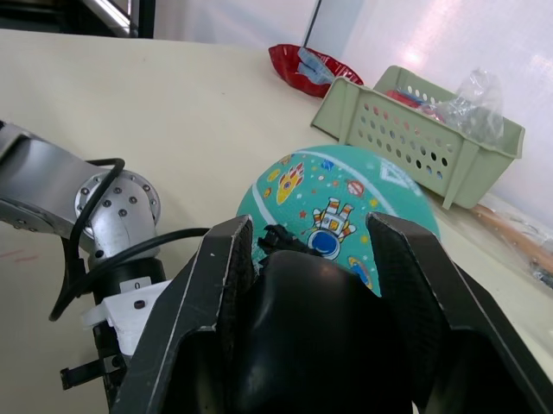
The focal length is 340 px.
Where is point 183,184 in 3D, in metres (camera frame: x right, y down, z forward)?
(-0.111, -0.024, 0.407)

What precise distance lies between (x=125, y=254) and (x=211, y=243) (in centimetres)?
15.4

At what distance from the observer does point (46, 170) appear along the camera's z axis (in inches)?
9.00

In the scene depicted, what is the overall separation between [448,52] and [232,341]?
86.1cm

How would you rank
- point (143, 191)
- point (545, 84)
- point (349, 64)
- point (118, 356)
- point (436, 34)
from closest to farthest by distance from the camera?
point (118, 356) → point (143, 191) → point (545, 84) → point (436, 34) → point (349, 64)

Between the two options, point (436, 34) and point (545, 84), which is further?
point (436, 34)

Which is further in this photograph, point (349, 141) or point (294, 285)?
point (349, 141)

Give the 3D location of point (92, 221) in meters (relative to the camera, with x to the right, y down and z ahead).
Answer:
(-0.124, 0.012, 0.228)

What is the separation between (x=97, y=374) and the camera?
0.737ft

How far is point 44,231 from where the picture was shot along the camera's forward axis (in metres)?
0.24

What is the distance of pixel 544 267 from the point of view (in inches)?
18.86

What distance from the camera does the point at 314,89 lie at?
725 mm

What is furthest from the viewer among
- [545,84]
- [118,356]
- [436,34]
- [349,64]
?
[349,64]

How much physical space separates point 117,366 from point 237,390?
0.18m

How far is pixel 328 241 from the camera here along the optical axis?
0.23 m

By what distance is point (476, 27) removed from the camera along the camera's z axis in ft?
2.28

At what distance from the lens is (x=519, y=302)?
16.84 inches

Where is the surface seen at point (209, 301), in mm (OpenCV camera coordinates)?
(-12, 18, 62)

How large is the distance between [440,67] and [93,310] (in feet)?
2.71

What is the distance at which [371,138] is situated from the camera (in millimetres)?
569

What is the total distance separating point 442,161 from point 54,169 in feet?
1.66

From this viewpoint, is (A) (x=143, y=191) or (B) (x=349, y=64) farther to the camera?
(B) (x=349, y=64)

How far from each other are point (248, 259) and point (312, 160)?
18.0 cm
